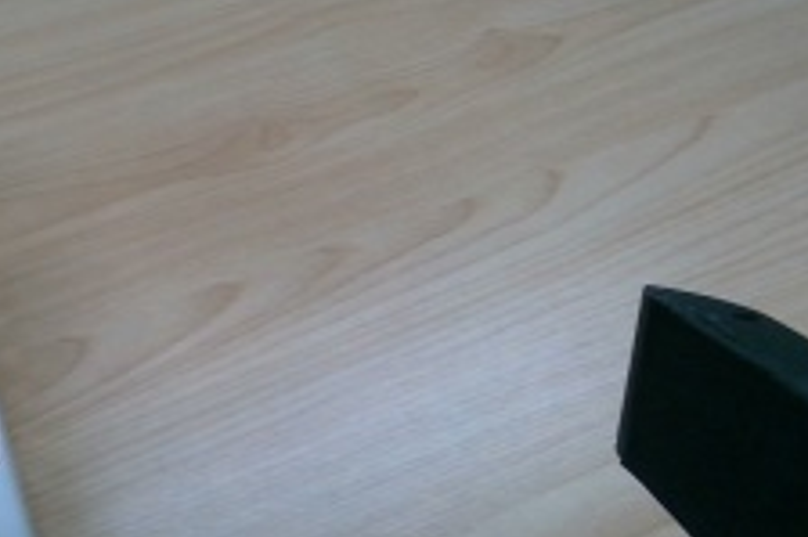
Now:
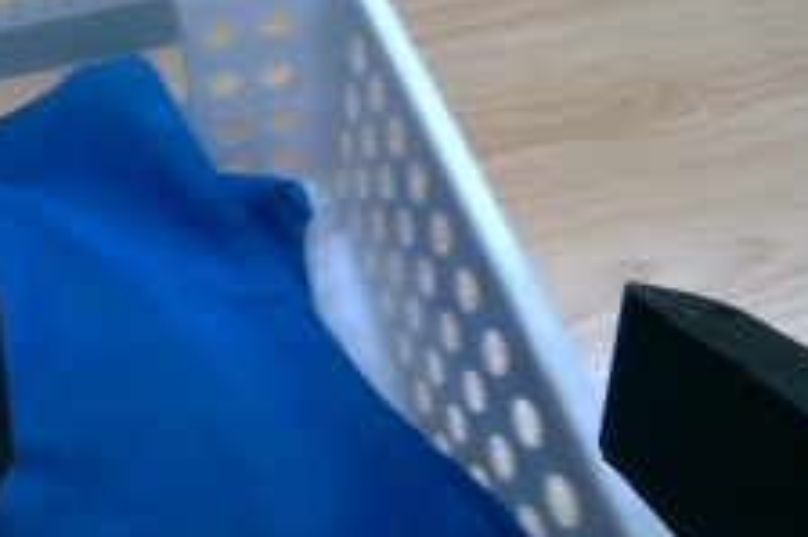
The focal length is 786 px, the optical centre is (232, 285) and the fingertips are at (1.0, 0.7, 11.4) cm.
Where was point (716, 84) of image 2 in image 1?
[308, 116]
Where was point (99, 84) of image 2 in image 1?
out of view
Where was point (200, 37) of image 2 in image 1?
out of view
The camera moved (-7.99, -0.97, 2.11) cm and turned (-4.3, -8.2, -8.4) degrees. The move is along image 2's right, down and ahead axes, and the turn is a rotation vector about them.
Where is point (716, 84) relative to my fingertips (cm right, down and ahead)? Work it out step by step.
In image 1: (308, 116)
Lens distortion: small
Without the rotation = (308, 116) rotated by (4.3, 8.2, 8.4) degrees = (456, 70)
Parallax in x = 456 - 716 = -260 px
Pixels from centre = 456 - 232 = 224 px
Depth = (focal length · move right - pixels from centre · move ahead) / parallax = (786 · (-7.99) - 224 · 2.11) / (-260) = (-6280.14 - 472.64) / (-260) = -6752.78 / (-260) = 26.0 cm
Right of the camera ≈ 16.2 cm
Down from the camera ≈ -6.7 cm
From the fingertips = (right, down, depth) - fingertips = (16.2, -6.7, 26.0) - (1.0, 0.7, 11.4) = (15.2, -7.4, 14.6) cm
Is that point where the fingertips would close? no
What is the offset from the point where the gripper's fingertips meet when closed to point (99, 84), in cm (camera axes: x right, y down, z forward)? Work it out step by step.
In image 1: out of view, so can't triangulate
Estimated depth ≈ 18.8 cm
Right of the camera = (x - centre x) · depth / focal length = (99 - 232) · 18.8 / 786 = -3.2 cm
Down from the camera = (y - centre y) · depth / focal length = (84 - 285) · 18.8 / 786 = -4.8 cm
From the fingertips = (right, down, depth) - fingertips = (-3.2, -4.8, 18.8) - (1.0, 0.7, 11.4) = (-4.2, -5.5, 7.4) cm
Is that point where the fingertips would close? no
